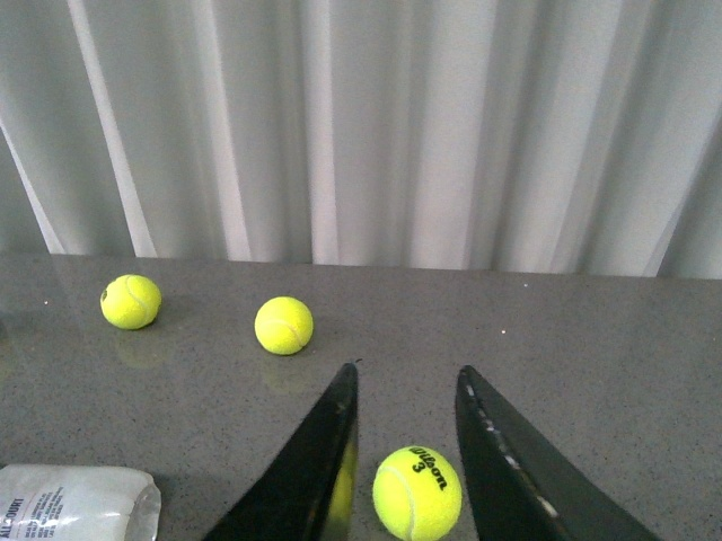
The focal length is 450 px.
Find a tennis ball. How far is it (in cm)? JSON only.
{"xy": [284, 320], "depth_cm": 50.3}
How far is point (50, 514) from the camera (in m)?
0.292
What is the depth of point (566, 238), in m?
0.700
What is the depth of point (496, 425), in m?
0.077
